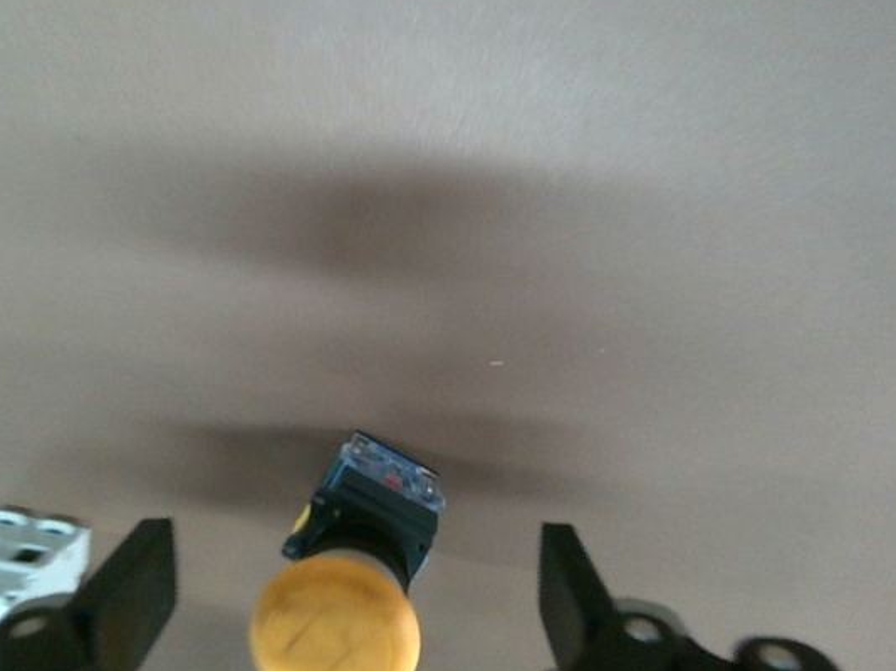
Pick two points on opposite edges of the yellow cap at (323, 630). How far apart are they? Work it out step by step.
Physical span ≈ 3.9 cm
Edges: (250, 630), (418, 630)
Span in the image = 418 − 250 = 168 px
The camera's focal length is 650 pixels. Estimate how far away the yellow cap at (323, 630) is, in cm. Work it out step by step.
Distance from the camera = focal length × physical span ÷ span in the image = 650 × 3.9 ÷ 168 = 15.1 cm
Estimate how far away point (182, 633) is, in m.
0.236
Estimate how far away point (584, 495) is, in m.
0.218
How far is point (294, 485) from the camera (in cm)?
22.1
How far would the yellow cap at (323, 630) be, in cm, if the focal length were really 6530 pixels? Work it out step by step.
Distance from the camera = focal length × physical span ÷ span in the image = 6530 × 3.9 ÷ 168 = 151.6 cm
